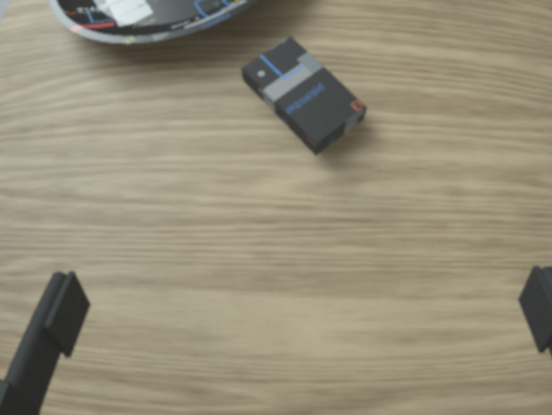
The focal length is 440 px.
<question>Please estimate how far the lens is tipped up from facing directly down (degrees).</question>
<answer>17°</answer>
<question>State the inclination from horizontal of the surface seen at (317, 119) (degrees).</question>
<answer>0°</answer>
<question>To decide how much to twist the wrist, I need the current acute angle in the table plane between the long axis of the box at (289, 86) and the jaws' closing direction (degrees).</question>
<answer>50°</answer>
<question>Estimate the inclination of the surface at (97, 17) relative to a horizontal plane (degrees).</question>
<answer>32°</answer>
